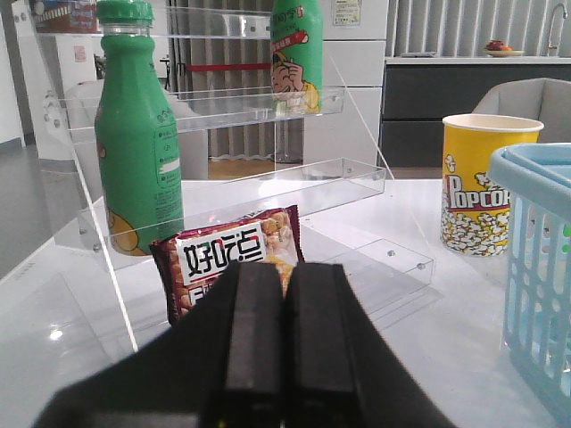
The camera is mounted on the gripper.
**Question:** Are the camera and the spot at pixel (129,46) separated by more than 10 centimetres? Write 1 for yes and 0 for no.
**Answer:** 1

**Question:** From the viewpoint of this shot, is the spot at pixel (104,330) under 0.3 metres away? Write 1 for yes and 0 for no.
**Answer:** 0

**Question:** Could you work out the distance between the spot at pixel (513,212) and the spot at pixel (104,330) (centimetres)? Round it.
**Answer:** approximately 40 centimetres

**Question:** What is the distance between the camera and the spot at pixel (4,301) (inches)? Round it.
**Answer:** approximately 19 inches

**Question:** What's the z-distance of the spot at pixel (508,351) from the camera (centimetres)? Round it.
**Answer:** approximately 41 centimetres

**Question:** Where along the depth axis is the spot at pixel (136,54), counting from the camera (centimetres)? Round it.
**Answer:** approximately 34 centimetres

